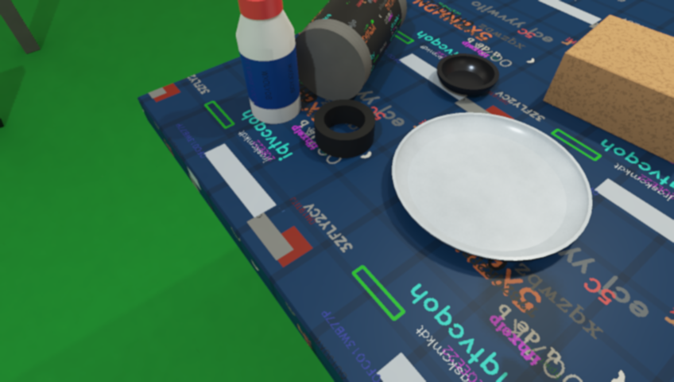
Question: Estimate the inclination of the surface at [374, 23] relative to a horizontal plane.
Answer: 49 degrees

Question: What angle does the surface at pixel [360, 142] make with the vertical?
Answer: 0 degrees

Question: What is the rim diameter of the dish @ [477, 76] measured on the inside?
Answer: 0.05 m

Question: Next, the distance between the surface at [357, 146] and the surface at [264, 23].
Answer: 0.11 m

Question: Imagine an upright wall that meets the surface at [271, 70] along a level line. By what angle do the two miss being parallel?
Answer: 0 degrees

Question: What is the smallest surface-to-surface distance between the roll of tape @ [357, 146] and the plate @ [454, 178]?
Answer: 0.02 m

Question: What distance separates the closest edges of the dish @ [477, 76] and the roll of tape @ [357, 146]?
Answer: 0.08 m

